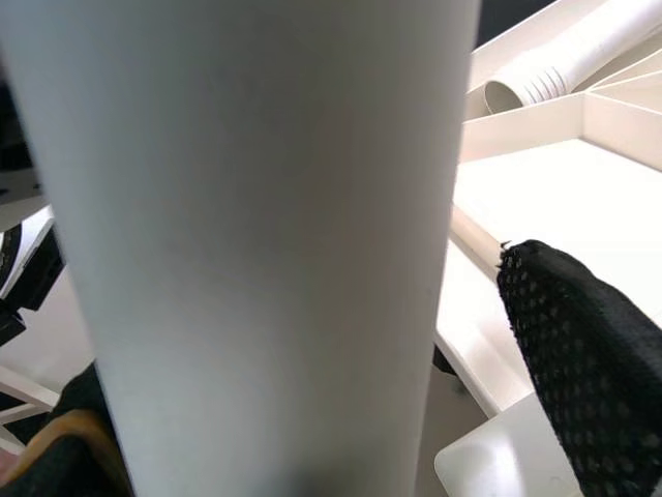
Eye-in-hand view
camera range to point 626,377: 6 centimetres
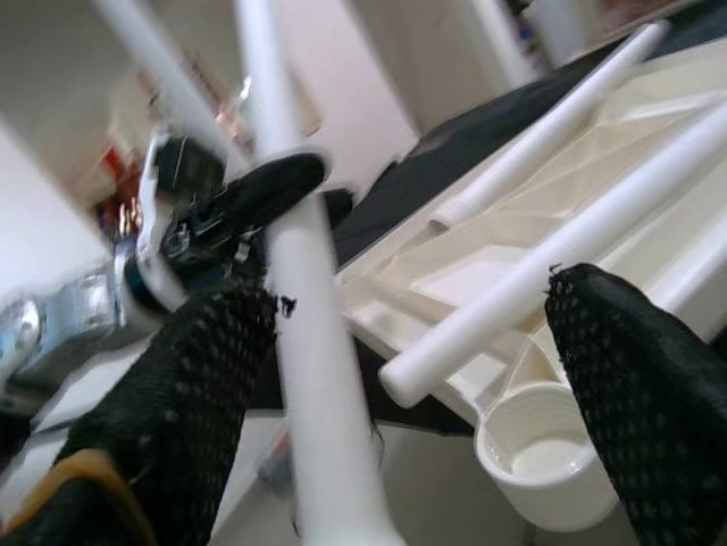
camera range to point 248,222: 23 centimetres
